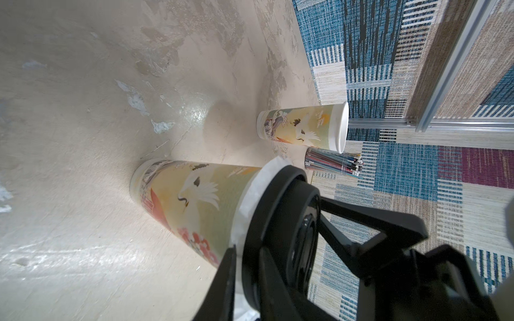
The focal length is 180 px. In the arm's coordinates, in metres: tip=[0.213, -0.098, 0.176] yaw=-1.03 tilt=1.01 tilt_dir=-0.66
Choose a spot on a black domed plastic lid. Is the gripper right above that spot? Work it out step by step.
Black domed plastic lid: pixel (268, 219)
Where the gripper would land: (210, 239)
Error right in the picture ~ 0.006 m
Error up in the picture ~ 0.020 m
Picture right, in the arm's axes = (cos(yaw), sin(yaw)) = (cos(-1.03), sin(-1.03)) = (0.515, -0.857)
Picture up, in the arm's axes = (-sin(yaw), cos(yaw)) = (0.857, 0.515)
Move = error right * picture right + error up * picture up = 0.006 * (0.515, -0.857) + 0.020 * (0.857, 0.515) = (0.020, 0.005) m
New position = tip + move = (0.213, -0.098) + (0.020, 0.005) = (0.233, -0.093) m
Length of the move = sqrt(0.020**2 + 0.005**2) = 0.021 m
Lined up (within 0.02 m)? 0.021 >= 0.02, so no
